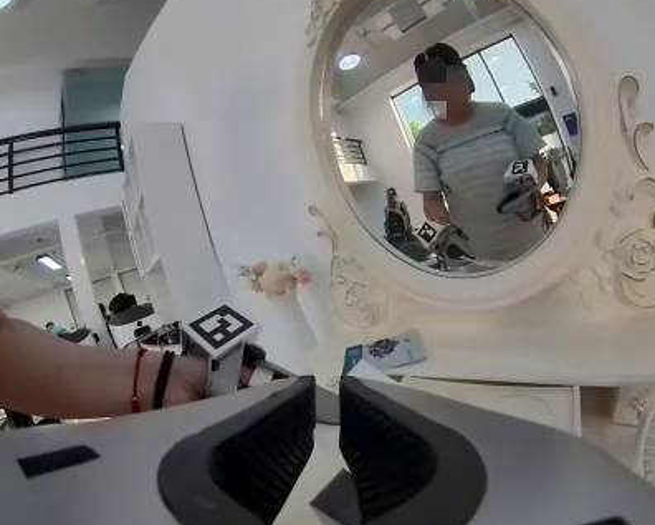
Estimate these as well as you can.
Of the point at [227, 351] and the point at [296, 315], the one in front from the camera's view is the point at [227, 351].
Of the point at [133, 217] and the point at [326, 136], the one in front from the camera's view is the point at [326, 136].
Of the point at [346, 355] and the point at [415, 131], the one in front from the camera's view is the point at [415, 131].
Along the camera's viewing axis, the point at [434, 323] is 0.461 metres out.
